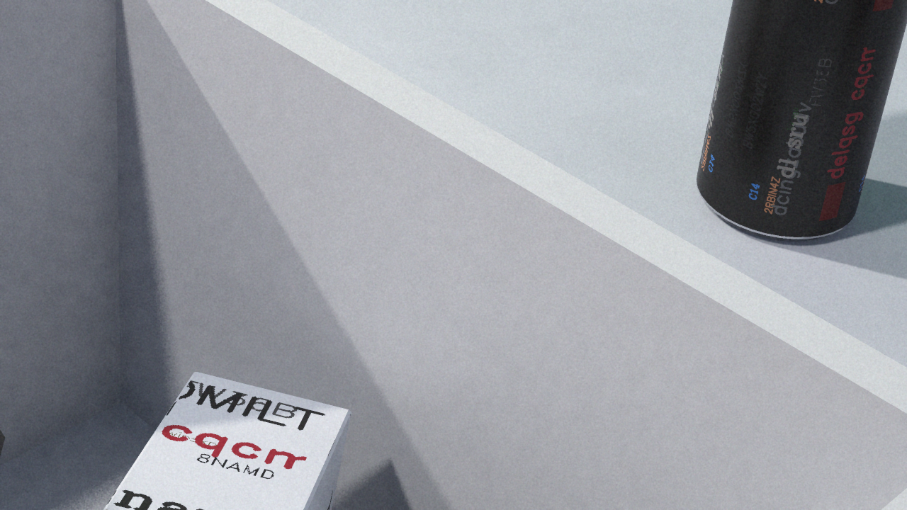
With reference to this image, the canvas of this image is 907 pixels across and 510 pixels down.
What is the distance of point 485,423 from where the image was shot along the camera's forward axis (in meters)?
0.48

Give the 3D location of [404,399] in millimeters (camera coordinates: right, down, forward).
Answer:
(-13, 39, 500)

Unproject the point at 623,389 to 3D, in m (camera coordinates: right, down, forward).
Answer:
(0.040, 0.032, 0.437)

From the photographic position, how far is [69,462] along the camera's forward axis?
58.6 cm

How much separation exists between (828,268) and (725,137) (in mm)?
65

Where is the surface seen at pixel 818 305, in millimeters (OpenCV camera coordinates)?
(139, 19, 699)

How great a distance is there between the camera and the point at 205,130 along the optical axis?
51.8 cm

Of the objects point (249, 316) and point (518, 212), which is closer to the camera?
point (518, 212)

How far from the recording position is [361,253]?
489mm

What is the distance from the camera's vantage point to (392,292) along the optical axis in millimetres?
485

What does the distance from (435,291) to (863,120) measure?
11.33 inches

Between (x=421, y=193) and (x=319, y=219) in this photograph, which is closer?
(x=421, y=193)

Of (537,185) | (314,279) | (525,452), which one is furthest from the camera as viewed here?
(314,279)

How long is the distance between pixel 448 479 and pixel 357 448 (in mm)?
37

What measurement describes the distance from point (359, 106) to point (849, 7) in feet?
0.88

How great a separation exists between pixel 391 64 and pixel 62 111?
30.3cm

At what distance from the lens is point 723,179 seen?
2.388 feet

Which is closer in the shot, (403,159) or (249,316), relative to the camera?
(403,159)

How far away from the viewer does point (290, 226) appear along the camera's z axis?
50.7 centimetres

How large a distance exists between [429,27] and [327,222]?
1.207 feet

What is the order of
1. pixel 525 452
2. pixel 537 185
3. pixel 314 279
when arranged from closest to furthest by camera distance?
1. pixel 537 185
2. pixel 525 452
3. pixel 314 279

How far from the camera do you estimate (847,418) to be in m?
0.39

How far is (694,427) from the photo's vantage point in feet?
1.39
